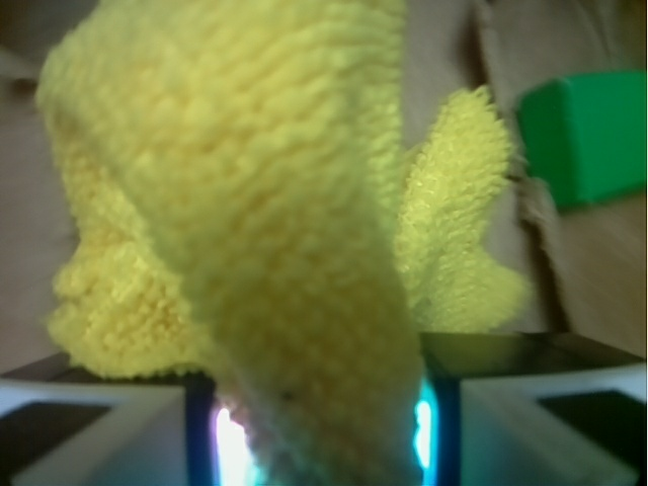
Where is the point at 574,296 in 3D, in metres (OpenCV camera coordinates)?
(0.074, 0.013, 0.088)

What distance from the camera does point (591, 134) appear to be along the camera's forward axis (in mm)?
77

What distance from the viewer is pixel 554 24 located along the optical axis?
0.297 feet

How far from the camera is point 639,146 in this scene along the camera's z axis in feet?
0.26

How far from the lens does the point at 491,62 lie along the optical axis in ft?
0.28

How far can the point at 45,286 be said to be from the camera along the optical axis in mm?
74

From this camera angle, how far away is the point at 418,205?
76 mm

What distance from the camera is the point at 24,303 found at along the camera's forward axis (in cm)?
7.3

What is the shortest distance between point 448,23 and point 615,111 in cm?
5.0

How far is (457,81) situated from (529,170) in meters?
0.03

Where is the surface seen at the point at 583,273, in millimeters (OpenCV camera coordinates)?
(78, 7, 89)

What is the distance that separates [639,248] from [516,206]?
4.4 centimetres

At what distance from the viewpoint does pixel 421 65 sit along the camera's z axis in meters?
0.09

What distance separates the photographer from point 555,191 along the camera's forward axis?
3.34 inches

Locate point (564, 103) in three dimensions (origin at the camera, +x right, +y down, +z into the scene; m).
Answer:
(0.064, -0.036, 0.077)

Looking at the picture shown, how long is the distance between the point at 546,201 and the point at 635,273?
0.133ft

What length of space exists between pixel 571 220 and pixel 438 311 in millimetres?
49

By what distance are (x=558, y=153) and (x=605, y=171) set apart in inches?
0.49
